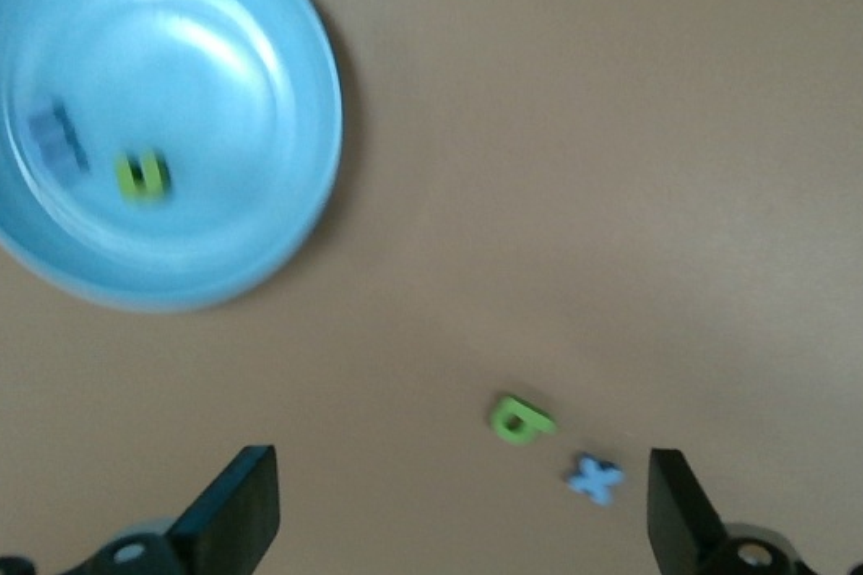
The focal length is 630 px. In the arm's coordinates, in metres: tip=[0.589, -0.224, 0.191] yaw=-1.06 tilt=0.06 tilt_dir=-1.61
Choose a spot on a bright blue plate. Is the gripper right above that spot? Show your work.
Bright blue plate: pixel (160, 101)
Where the gripper would land: (466, 314)
Error right in the image: about -0.158 m
Error up in the image: about 0.122 m
Image right, in the arm's axes = (cos(yaw), sin(yaw)) = (cos(-1.06), sin(-1.06)) = (0.489, -0.872)
Image up, in the arm's axes = (-sin(yaw), cos(yaw)) = (0.872, 0.489)
Move = error right * image right + error up * image up = -0.158 * (0.489, -0.872) + 0.122 * (0.872, 0.489) = (0.029, 0.197) m
Goal = tip + move = (0.589, -0.224) + (0.029, 0.197) = (0.618, -0.027) m
Length of the move = sqrt(0.029^2 + 0.197^2) = 0.199 m
Lined up (within 0.02 m)? 0.199 >= 0.02, so no
